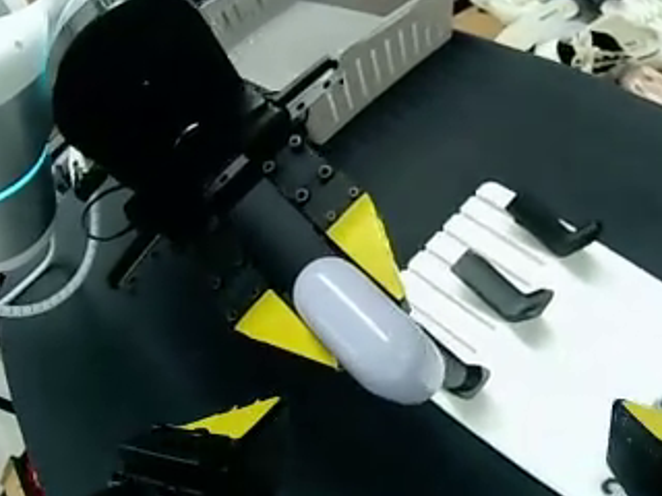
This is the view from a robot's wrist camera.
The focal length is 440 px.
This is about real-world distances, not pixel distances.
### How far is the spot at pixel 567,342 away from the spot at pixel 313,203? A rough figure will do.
19 centimeters

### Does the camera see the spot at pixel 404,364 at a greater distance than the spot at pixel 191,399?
nope

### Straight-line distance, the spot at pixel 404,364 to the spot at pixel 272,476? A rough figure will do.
5 centimeters

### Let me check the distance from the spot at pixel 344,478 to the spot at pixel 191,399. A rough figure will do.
14 centimeters

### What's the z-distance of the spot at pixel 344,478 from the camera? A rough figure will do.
26 centimeters

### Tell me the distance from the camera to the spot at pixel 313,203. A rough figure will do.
15 centimeters

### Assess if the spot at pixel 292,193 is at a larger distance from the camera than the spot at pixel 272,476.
yep

